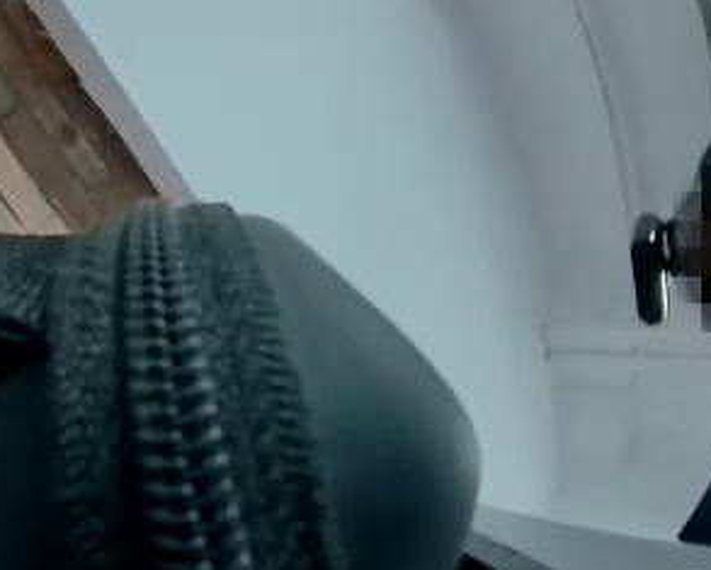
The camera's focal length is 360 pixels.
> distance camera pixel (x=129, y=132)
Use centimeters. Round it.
Its depth is about 47 centimeters.
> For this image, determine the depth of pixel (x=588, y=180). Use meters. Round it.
Roughly 1.57 meters from the viewpoint.
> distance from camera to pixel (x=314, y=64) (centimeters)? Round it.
The camera is 70 centimeters from pixel (x=314, y=64).
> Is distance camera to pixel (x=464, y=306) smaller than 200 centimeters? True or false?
true
